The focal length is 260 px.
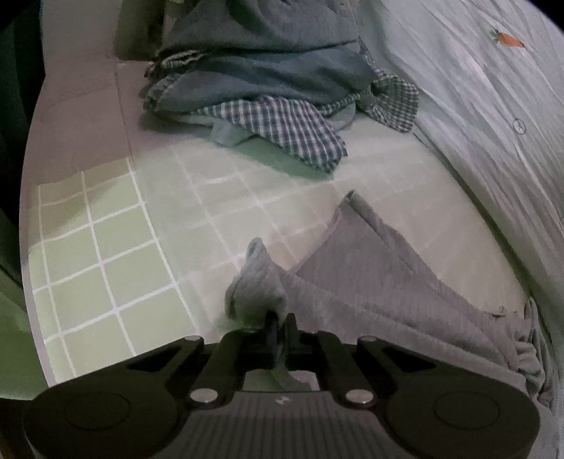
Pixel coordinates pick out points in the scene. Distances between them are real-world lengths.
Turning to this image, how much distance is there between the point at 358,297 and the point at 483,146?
0.408 m

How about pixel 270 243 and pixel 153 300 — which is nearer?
pixel 153 300

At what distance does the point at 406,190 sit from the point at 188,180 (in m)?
0.274

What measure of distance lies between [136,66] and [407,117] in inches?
18.96

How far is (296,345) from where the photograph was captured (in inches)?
3.89

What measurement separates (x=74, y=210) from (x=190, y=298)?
0.130 m

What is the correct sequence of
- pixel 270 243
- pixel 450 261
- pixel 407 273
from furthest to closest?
pixel 450 261 → pixel 407 273 → pixel 270 243

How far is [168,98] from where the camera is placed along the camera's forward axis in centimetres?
20.9

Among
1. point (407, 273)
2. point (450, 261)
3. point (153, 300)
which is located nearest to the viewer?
point (153, 300)

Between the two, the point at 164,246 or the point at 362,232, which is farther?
the point at 362,232

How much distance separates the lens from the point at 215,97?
0.224 meters

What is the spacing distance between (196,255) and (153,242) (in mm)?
35

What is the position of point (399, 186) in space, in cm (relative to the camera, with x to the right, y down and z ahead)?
(15.7, -9.0, 32.3)

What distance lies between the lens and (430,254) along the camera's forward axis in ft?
0.913

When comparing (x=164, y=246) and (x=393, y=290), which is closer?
(x=164, y=246)

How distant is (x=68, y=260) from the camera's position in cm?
14.9

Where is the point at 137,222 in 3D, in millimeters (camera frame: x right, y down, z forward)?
(-114, -24, 183)

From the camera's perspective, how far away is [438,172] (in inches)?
15.67

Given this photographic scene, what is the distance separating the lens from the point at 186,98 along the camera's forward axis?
0.215 meters

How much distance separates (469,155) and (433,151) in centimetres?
7.6

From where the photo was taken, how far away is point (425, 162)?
396 mm

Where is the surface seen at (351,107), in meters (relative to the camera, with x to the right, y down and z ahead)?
(0.098, -0.209, 0.329)

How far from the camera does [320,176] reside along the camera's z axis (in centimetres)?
27.5
